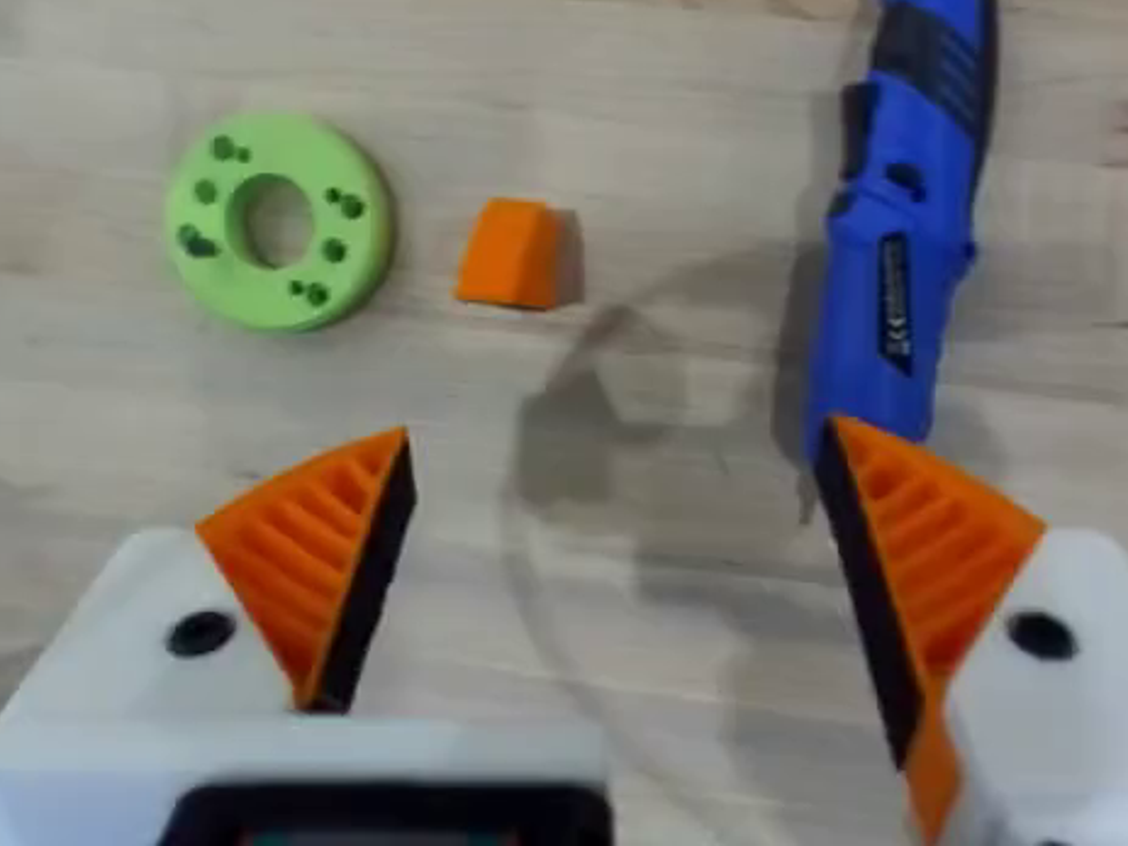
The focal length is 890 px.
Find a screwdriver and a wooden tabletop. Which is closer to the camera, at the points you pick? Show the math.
Screwdriver: pixel (907, 213), depth ≈ 31.7 cm
Wooden tabletop: pixel (3, 432), depth ≈ 39.5 cm
Comparison: 31.7 < 39.5
Closer: screwdriver
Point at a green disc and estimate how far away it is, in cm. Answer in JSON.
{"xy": [274, 220], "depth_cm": 37.6}
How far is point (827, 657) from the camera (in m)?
0.376
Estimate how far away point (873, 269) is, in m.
0.319
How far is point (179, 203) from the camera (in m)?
0.360
